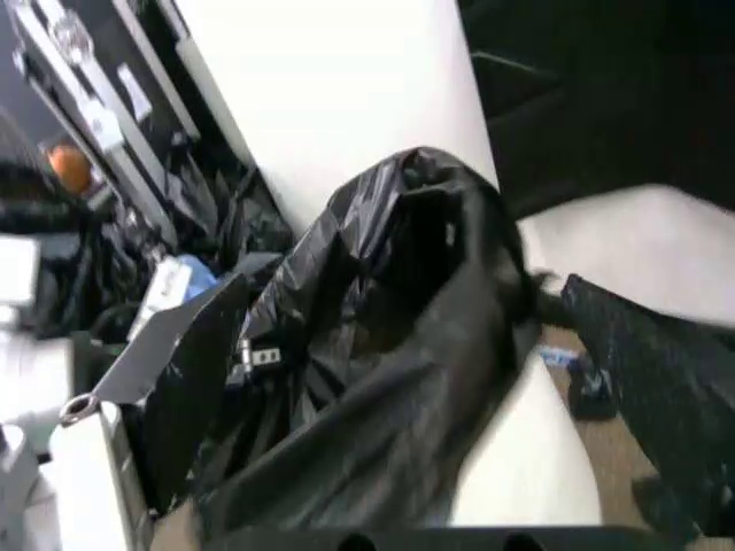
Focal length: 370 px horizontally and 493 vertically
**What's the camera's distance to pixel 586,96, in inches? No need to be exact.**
15 inches

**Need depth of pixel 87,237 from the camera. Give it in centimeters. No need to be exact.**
85 centimeters

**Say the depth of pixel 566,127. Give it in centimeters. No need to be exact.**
40 centimeters

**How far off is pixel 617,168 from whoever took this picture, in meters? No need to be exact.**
0.41 meters

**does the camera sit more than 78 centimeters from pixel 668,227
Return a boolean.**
False

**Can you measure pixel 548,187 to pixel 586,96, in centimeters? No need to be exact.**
9 centimeters

